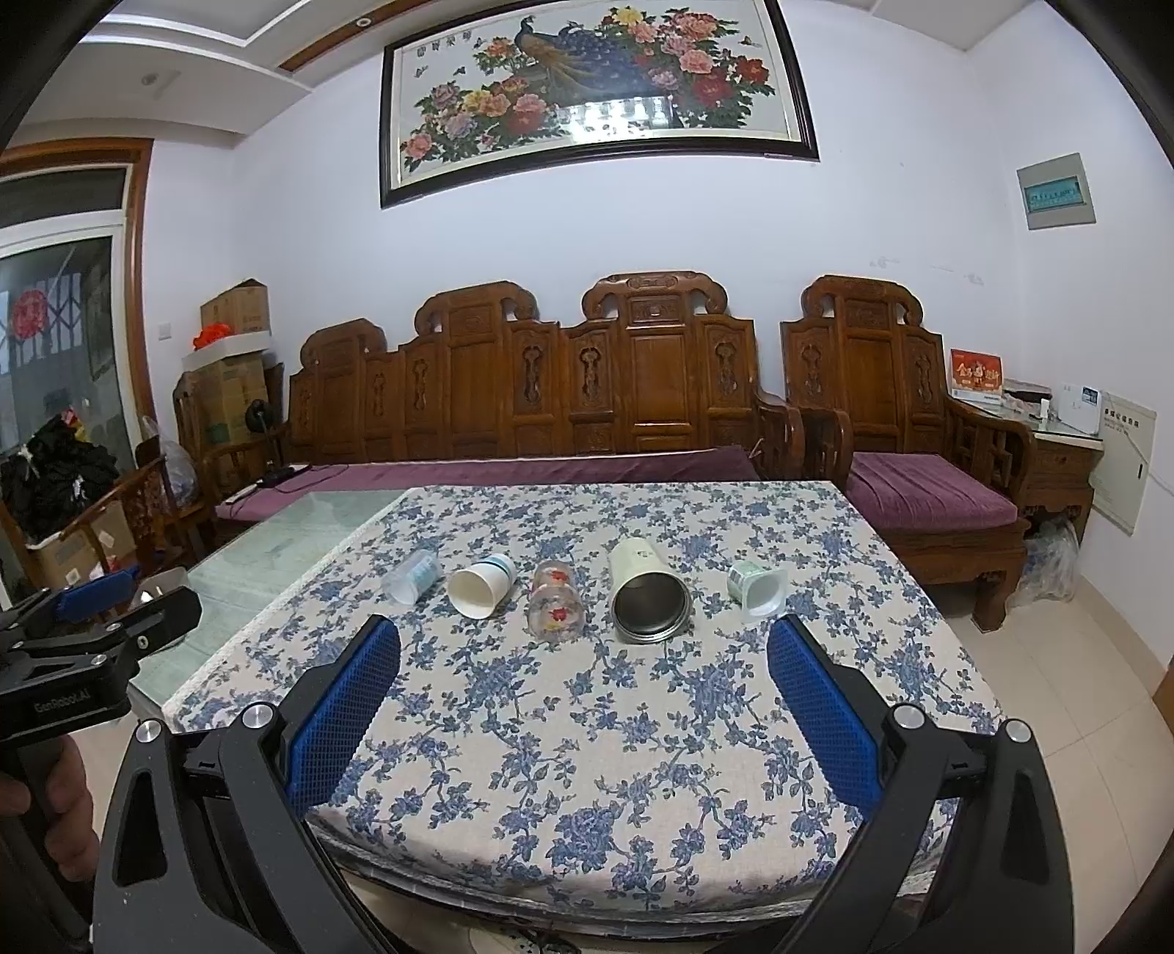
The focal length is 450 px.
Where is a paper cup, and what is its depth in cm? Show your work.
Location: (483, 584)
Edge pixels: (473, 564), (494, 608)
Span in pixels = sqrt((494 - 473)**2 + (608 - 564)**2) = 49 px
Physical span ~ 6.2 cm
Depth = focal length * physical span / span in pixels = 450 * 6.2 / 49 = 56.9 cm
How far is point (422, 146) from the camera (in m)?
1.427
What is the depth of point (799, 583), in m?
0.569
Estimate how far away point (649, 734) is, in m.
0.371
